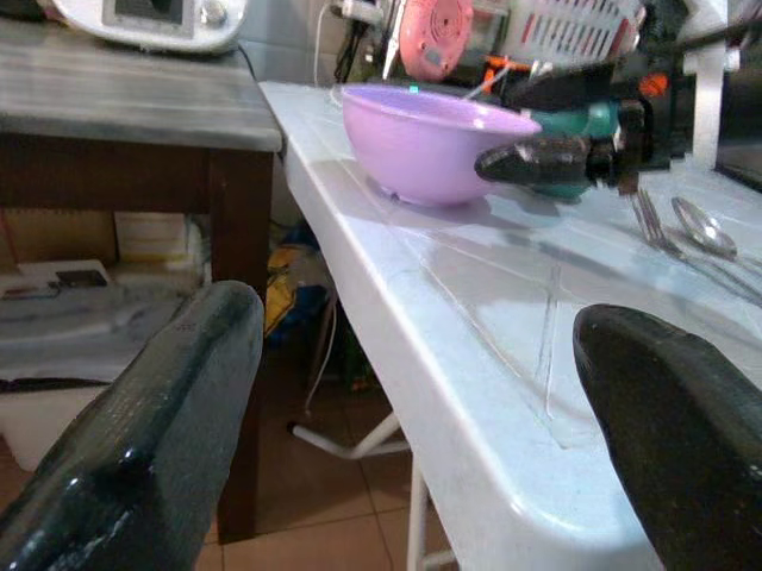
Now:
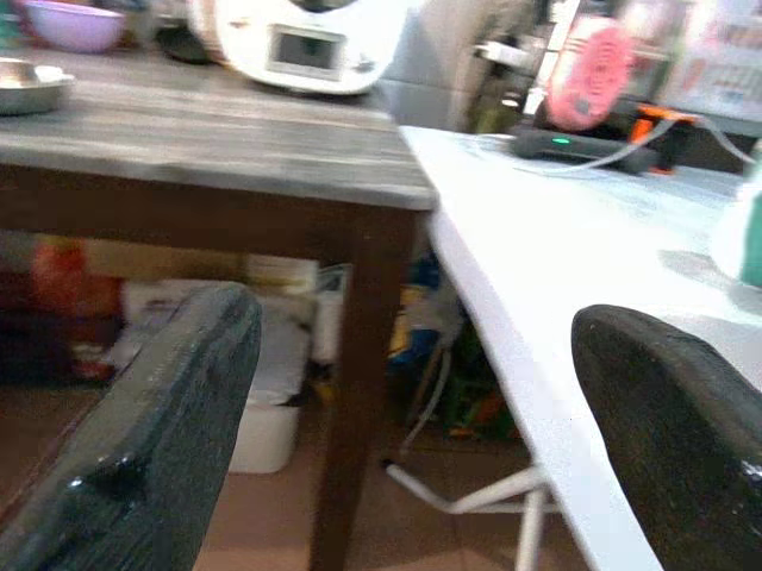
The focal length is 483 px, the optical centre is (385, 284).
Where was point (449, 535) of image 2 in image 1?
[356, 480]
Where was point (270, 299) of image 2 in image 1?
[149, 276]
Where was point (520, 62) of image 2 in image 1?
[376, 17]
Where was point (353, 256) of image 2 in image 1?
[210, 205]
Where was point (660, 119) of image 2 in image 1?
[502, 68]
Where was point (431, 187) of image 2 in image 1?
[280, 129]
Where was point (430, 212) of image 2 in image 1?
[281, 154]
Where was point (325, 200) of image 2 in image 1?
[171, 146]
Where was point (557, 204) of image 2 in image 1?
hidden
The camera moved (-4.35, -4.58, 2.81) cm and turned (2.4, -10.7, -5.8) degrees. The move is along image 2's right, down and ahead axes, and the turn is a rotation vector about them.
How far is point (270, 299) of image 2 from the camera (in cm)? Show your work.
In image 1: (149, 276)
Lens distortion: small
With the camera's turn undone = (149, 276) rotated by (-2.4, 10.7, 5.8) degrees = (253, 278)
Disparity in y = 278 − 299 = -21 px
Pixels from centre = 278 − 284 = -6 px
Depth = (focal length × move down − pixels from centre × move ahead) ÷ disparity = (483 × (-4.58) − (-6) × 2.81) ÷ (-21) = (-2212.14 − (-16.86)) ÷ (-21) = -2195.28 ÷ (-21) = 104.5 cm
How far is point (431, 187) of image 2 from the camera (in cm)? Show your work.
In image 1: (280, 129)
Lens distortion: small
With the camera's turn undone = (280, 129) rotated by (-2.4, 10.7, 5.8) degrees = (387, 149)
Disparity in x = 387 − 431 = -44 px
Pixels from centre = 387 − 385 = 2 px
Depth = (focal length × move right − pixels from centre × move ahead) ÷ disparity = (483 × (-4.35) − 2 × 2.81) ÷ (-44) = (-2101.05 − 5.62) ÷ (-44) = -2106.67 ÷ (-44) = 47.9 cm
